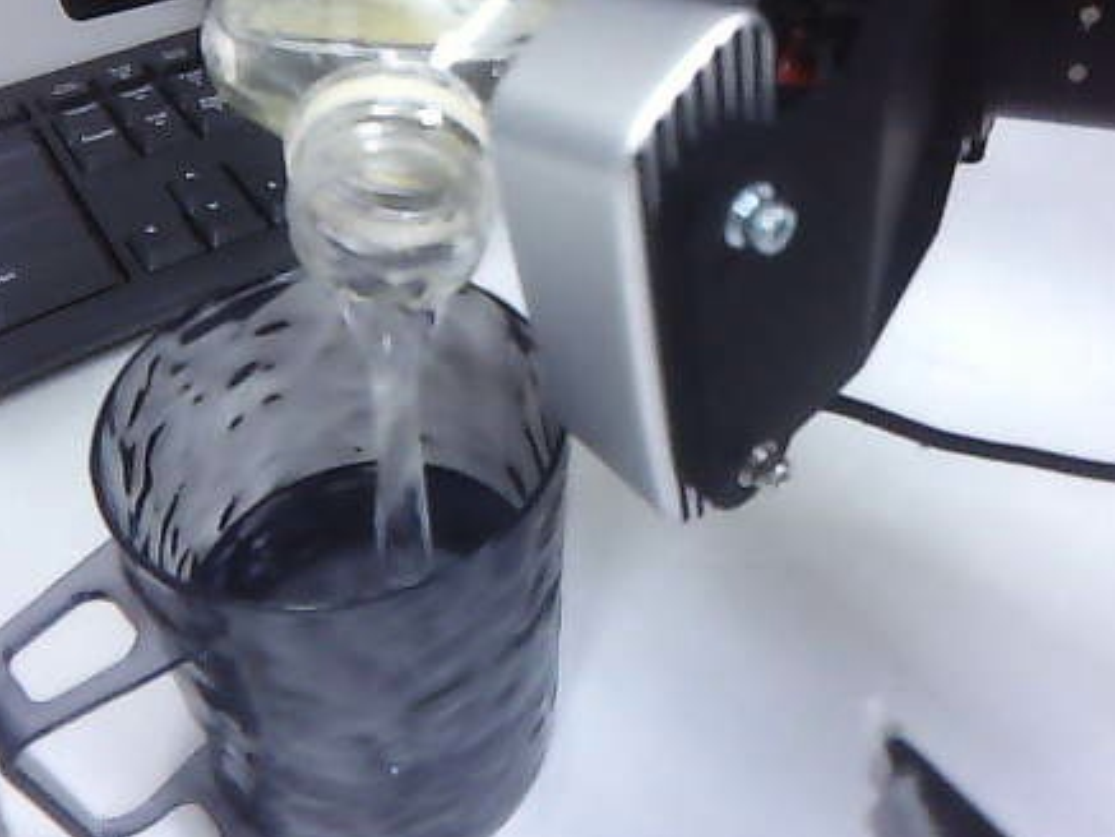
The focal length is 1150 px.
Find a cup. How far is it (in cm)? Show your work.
Location: (376, 718)
Edge pixels: (58, 581), (558, 600)
Apparent span = sqrt((558 - 58)**2 + (600 - 581)**2) = 500 px
Real span ~ 8.1 cm
Distance from the camera = focal length * real span / apparent span = 1150 * 8.1 / 500 = 18.6 cm
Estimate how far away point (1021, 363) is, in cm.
32.9
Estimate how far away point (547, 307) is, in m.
0.138
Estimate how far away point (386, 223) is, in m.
0.151
